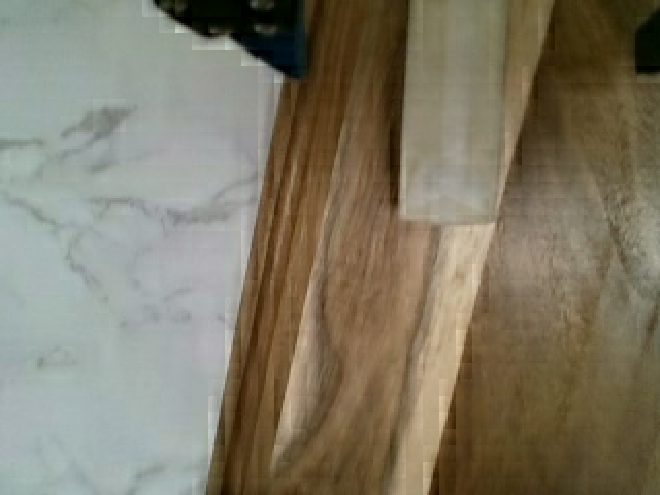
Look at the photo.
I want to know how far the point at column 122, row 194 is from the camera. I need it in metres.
0.287 m.

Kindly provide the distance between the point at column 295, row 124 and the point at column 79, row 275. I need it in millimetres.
130 mm.

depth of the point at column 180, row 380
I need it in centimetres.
29.0 cm.

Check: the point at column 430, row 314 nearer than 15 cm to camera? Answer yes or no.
No.

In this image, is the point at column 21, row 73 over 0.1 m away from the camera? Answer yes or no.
Yes.

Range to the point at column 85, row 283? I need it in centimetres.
29.8 cm.

